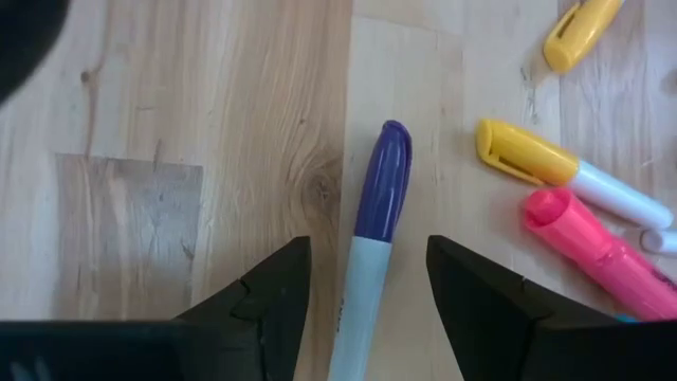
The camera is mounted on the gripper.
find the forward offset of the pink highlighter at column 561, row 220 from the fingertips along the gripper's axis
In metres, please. 0.007 m
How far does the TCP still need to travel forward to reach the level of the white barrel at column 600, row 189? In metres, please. 0.021 m
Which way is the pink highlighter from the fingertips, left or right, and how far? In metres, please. right 0.063 m
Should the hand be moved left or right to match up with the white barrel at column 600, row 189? right
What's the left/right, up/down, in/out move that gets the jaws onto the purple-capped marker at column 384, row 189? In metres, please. right 0.003 m, then up 0.021 m, then forward 0.002 m
